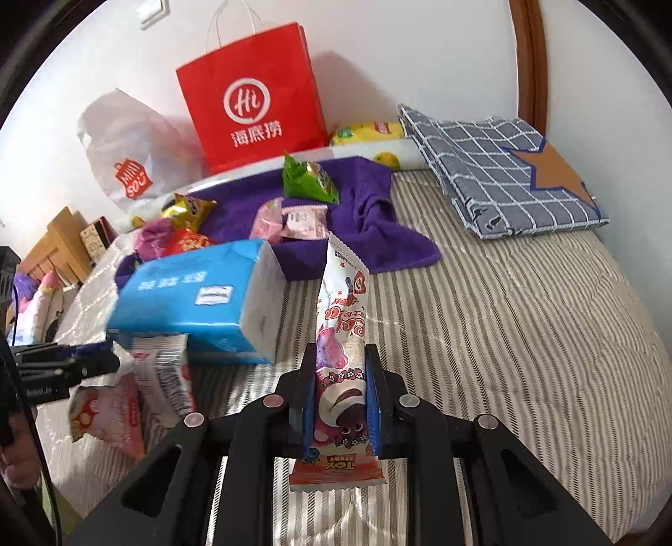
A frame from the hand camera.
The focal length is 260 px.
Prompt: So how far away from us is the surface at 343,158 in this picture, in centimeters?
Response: The depth is 34.6 cm.

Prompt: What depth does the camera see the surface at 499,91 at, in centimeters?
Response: 36.8 cm from the camera.

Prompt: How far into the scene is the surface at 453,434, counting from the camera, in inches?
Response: Somewhere near 2.6 in.

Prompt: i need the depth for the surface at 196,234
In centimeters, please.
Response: It's roughly 25.7 cm from the lens.

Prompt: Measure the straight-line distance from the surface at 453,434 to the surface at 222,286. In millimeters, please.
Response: About 153 mm, straight-line.

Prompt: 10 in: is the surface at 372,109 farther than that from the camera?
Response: Yes.

